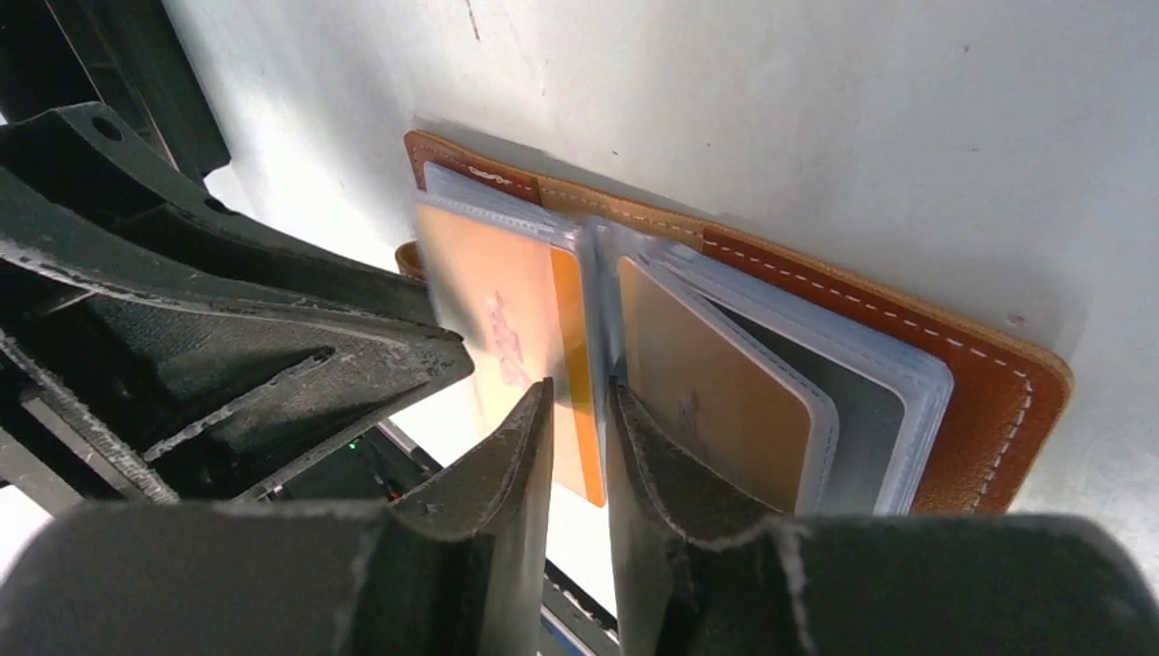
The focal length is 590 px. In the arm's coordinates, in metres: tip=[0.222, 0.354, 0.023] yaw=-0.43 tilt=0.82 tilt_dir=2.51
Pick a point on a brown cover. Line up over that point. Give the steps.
Brown cover: pixel (1012, 376)
Going straight down, the gripper lands at: (578, 394)
Offset right in the image ≈ 0.073 m
Offset up in the image ≈ 0.058 m
Image right, in the arm's axes = (cos(yaw), sin(yaw)) = (cos(-0.43), sin(-0.43)) = (0.909, -0.417)
Image up, in the arm's axes = (-sin(yaw), cos(yaw)) = (0.417, 0.909)
Move = offset right · image right + offset up · image up = 0.073 · (0.909, -0.417) + 0.058 · (0.417, 0.909) = (0.091, 0.022) m
New position = tip + move = (0.222, 0.354) + (0.091, 0.022) = (0.313, 0.376) m
Length of the move = √(0.091² + 0.022²) = 0.094 m
Lined up before moving (within 0.02 m)? 0.094 ≥ 0.02, so no
